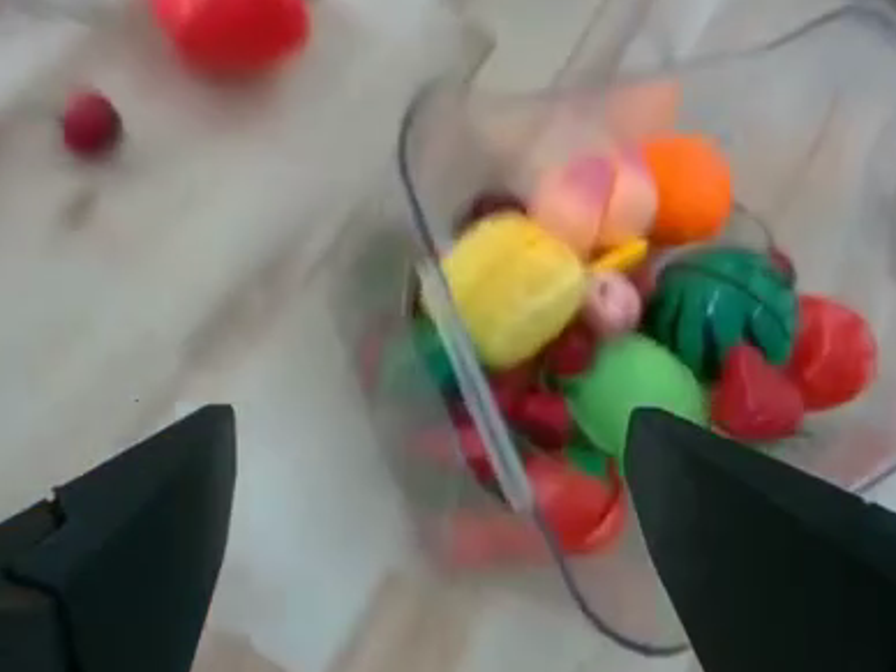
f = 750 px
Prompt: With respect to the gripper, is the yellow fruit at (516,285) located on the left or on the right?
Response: Right

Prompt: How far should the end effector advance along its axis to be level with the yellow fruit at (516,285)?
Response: 14 centimetres

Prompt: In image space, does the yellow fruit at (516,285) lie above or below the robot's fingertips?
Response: Above

